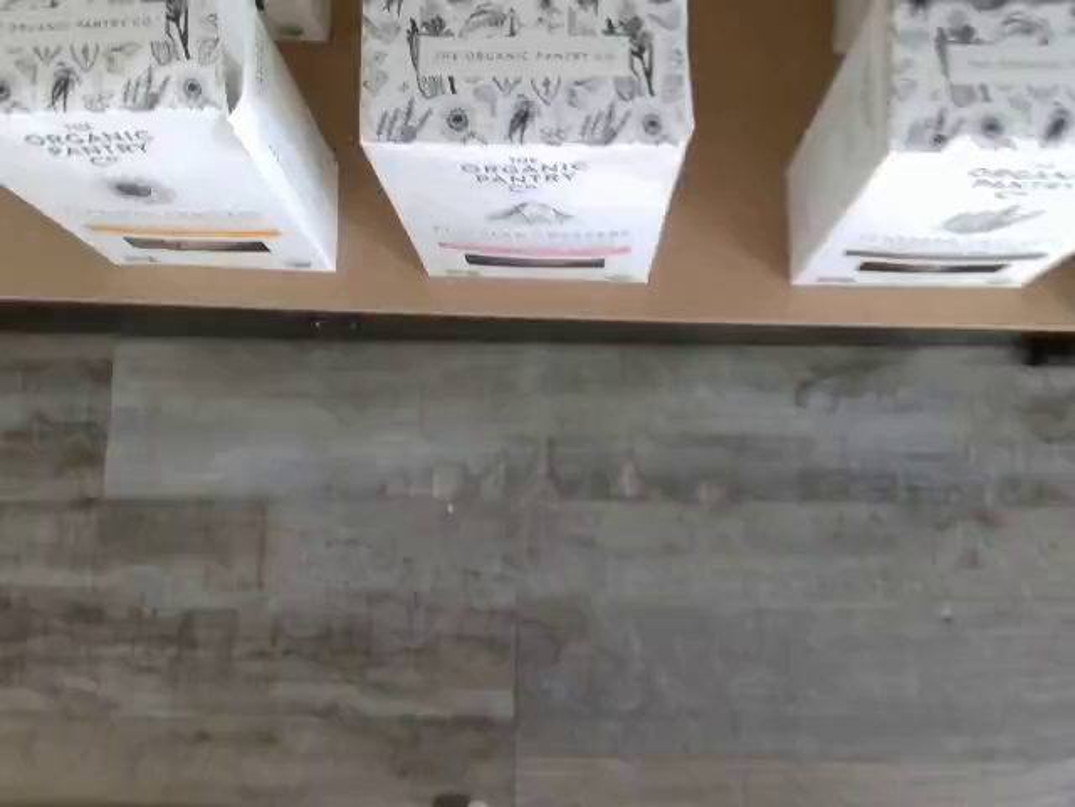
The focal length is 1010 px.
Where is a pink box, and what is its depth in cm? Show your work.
Pixel: (524, 152)
Edges: (361, 141), (687, 141)
Size in pixels = 687 - 361 = 326 px
Physical size ≈ 11.9 cm
Depth = focal length × physical size / size in pixels = 1010 × 11.9 / 326 = 36.9 cm
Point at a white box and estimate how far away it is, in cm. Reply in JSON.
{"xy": [941, 160], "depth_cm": 37.3}
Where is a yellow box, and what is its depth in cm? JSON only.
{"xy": [153, 152], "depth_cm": 40.7}
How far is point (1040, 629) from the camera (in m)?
0.585
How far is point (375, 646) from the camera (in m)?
0.587
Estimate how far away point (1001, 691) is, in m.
0.580
